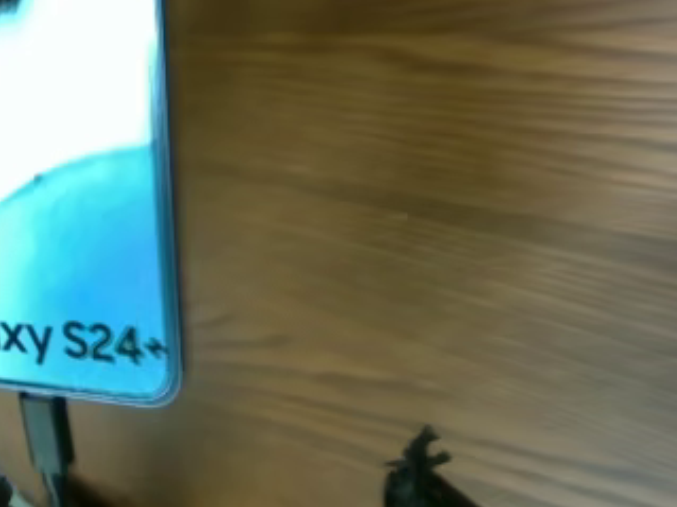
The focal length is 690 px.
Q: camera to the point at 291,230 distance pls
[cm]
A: It's roughly 38.1 centimeters from the lens.
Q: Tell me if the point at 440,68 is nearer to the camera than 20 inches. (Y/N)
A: Y
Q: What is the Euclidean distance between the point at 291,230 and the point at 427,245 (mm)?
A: roughly 81 millimeters
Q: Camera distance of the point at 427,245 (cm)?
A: That's 33.5 centimeters.
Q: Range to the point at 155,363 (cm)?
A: 14.3 centimeters, roughly.
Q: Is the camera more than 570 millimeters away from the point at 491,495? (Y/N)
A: N
